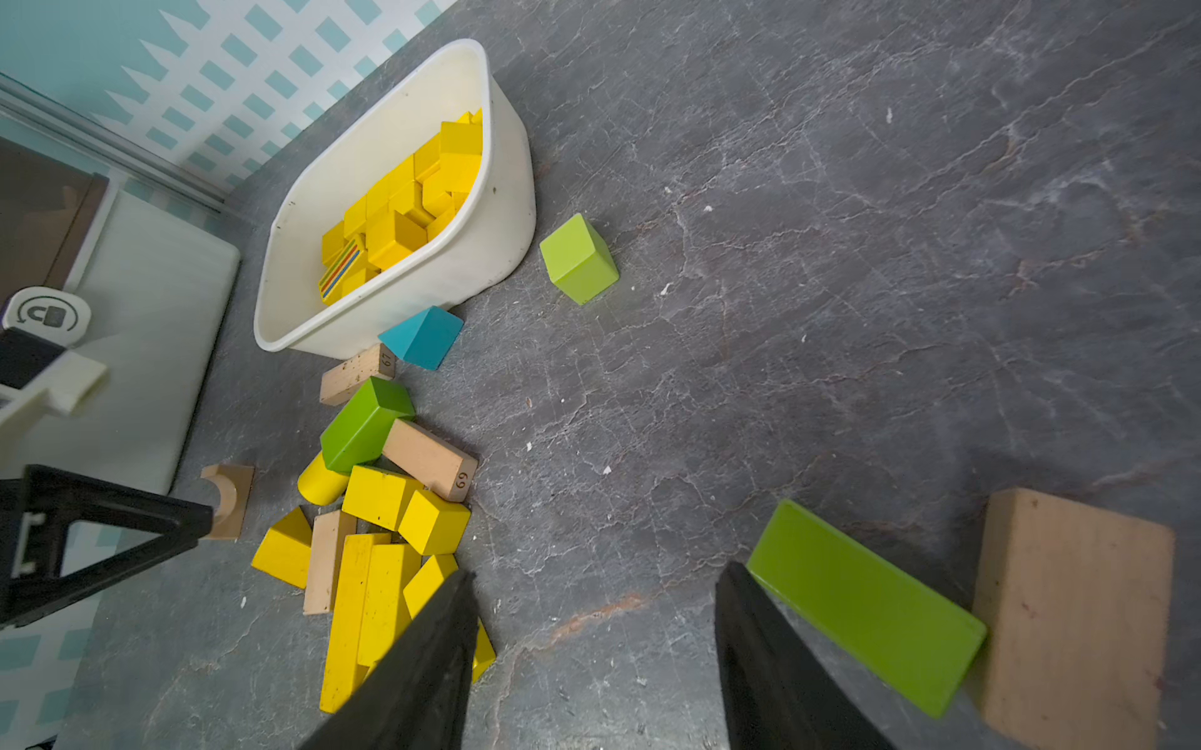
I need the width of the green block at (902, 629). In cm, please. 2.8 cm
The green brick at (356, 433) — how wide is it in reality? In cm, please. 3.6 cm
